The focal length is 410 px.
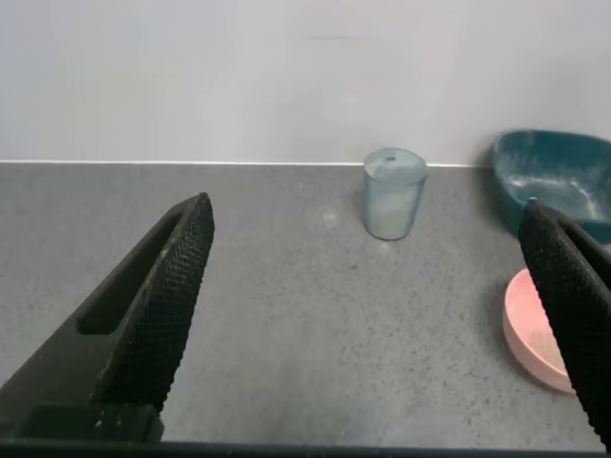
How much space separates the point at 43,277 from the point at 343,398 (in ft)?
1.399

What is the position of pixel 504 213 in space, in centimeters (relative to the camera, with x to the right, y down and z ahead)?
(29.2, -2.3, 58.3)

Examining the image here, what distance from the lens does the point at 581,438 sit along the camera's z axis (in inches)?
15.23

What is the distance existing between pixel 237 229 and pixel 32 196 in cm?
35.6

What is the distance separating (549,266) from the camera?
10.1 centimetres

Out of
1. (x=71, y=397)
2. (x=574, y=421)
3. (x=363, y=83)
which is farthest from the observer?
(x=363, y=83)

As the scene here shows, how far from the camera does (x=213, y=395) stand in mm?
439

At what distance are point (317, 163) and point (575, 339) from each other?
65.8 centimetres

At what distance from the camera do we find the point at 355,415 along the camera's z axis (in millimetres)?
416

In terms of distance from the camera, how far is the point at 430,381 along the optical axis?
43.7cm

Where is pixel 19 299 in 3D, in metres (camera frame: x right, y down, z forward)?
(-0.363, 0.090, 0.542)

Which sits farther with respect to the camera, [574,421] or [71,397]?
[574,421]

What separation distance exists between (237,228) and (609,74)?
0.603 metres

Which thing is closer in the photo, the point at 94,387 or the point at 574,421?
the point at 94,387

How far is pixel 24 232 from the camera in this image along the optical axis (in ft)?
2.073

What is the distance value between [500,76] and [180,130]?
520mm

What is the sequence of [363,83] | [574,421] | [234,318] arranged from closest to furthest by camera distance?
[574,421]
[234,318]
[363,83]

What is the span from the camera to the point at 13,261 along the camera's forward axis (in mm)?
591

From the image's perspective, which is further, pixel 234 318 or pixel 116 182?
pixel 116 182

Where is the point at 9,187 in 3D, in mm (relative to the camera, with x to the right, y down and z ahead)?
(-493, -69, 711)

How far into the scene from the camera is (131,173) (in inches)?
28.77

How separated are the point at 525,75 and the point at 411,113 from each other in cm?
17.5

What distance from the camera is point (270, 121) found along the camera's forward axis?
0.682m
